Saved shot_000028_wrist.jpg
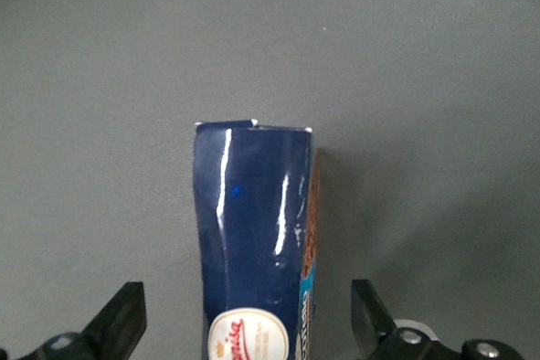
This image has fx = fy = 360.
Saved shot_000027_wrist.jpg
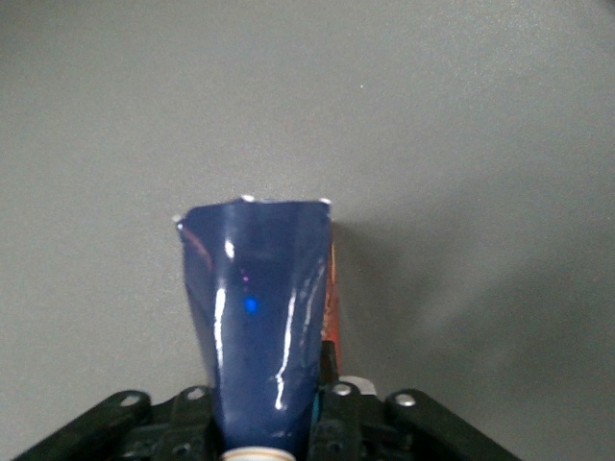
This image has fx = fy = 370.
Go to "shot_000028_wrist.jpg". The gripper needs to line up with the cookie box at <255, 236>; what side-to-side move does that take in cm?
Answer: 0.6 cm right.
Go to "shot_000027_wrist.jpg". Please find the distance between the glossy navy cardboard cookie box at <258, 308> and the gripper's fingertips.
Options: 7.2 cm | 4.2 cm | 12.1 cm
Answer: 7.2 cm
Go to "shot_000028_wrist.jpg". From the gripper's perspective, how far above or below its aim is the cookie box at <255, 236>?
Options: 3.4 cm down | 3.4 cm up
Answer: 3.4 cm up
